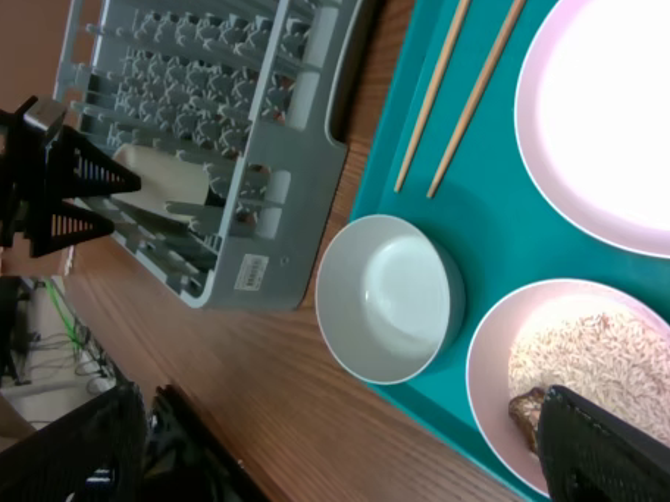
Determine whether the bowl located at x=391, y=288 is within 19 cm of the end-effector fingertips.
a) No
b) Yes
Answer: a
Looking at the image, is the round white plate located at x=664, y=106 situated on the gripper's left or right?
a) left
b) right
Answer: b
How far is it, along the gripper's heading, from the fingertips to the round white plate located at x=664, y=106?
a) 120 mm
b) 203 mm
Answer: b
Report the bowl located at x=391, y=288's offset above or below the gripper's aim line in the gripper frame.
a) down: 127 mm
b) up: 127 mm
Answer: a
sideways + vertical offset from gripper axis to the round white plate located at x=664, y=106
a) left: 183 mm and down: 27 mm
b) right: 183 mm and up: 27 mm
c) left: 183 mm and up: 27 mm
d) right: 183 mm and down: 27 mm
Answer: b
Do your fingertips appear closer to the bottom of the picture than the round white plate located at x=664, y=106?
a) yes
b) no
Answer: a
